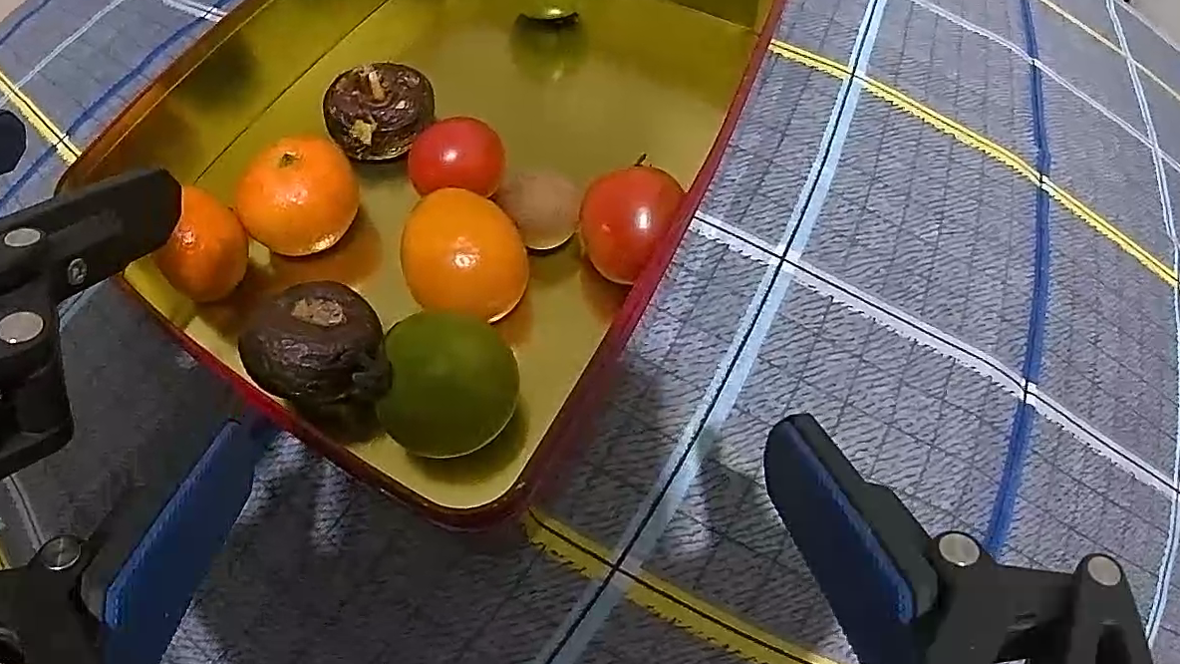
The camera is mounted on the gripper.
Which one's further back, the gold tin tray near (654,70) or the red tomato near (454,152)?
gold tin tray

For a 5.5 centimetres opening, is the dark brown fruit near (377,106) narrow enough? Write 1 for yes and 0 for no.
1

